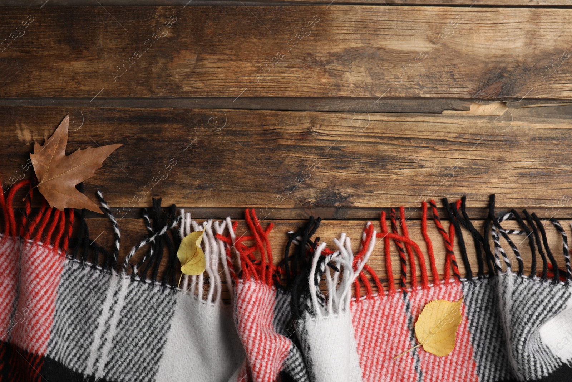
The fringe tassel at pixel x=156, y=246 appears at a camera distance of 47 cm.
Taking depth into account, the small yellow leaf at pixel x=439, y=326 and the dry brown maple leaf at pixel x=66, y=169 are 49 cm apart.
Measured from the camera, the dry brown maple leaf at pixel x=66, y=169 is 47 cm away.
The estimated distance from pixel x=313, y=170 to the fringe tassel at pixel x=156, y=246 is 21 cm.
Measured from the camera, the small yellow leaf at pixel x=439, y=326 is 46 cm away.
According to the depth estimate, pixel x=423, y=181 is 48 cm from the camera.
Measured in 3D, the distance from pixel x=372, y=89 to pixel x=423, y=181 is 13 cm.
